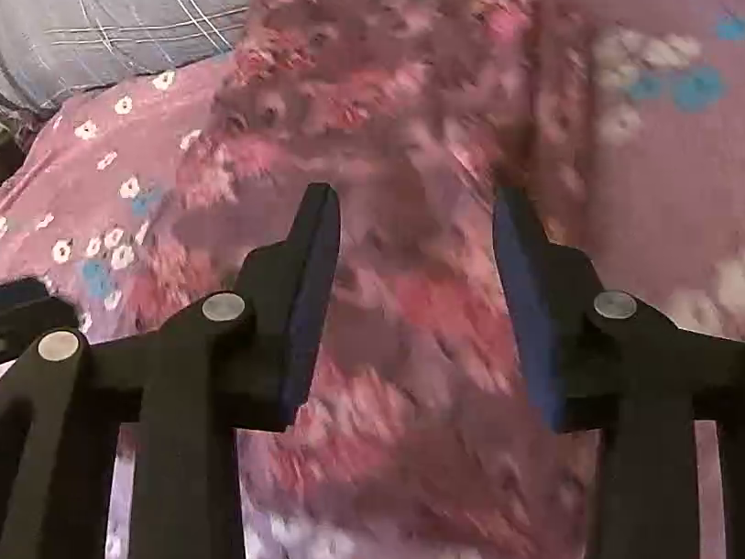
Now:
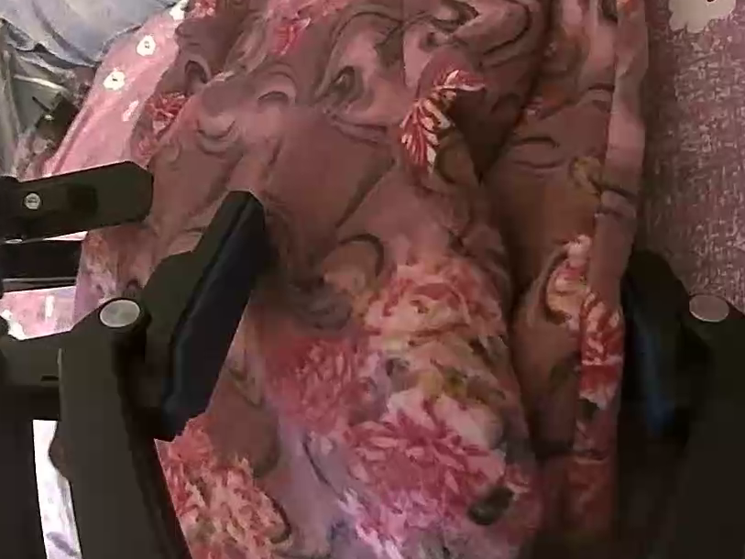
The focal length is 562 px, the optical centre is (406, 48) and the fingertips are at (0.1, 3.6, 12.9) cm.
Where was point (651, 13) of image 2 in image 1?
[588, 128]
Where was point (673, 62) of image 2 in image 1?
[598, 159]
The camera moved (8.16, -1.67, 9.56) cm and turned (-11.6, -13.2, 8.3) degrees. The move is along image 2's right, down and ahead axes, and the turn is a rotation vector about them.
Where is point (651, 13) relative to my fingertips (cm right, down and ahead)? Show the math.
In image 1: (588, 128)
Lens distortion: significant, but it mostly cancels in the depth
With the camera's turn undone = (588, 128) rotated by (11.6, 13.2, -8.3) degrees = (747, -24)
Disparity in x = 747 - 651 = 96 px
Pixels from centre = 747 - 406 = 341 px
Depth = (focal length × move right - pixels from centre × move ahead) / disparity = (562 × 8.16 - 341 × 9.56) / 96 = (4585.92 - 3259.96) / 96 = 1325.96 / 96 = 13.8 cm
Right of the camera ≈ 6.5 cm
Down from the camera ≈ -0.9 cm
From the fingertips = (right, down, depth) - fingertips = (6.5, -0.9, 13.8) - (0.1, 3.6, 12.9) = (6.4, -4.5, 0.9) cm
Between the fingers? no
